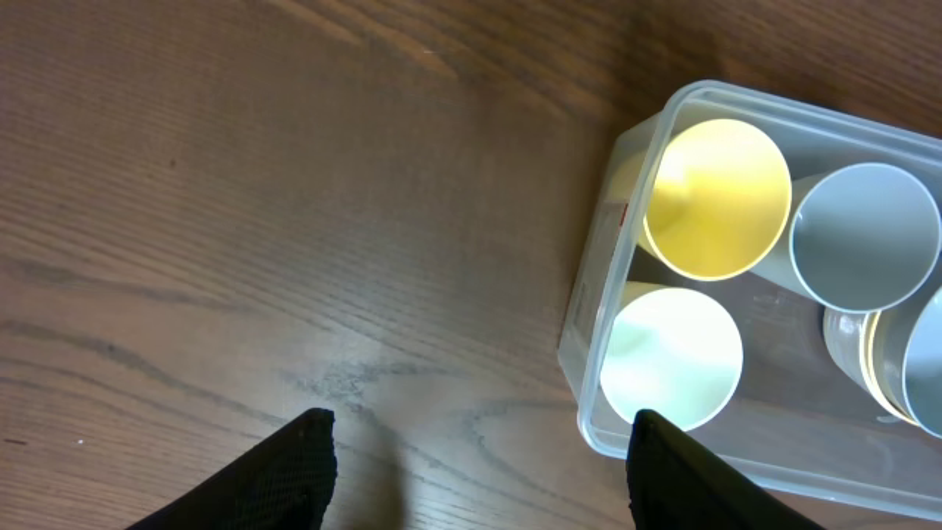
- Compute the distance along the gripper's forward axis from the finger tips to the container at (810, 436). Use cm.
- around 19.2 cm
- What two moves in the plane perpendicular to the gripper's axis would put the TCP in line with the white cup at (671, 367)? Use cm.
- right by 10.2 cm, then down by 8.3 cm
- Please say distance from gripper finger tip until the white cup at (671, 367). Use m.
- around 0.183 m
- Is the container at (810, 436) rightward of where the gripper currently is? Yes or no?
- yes
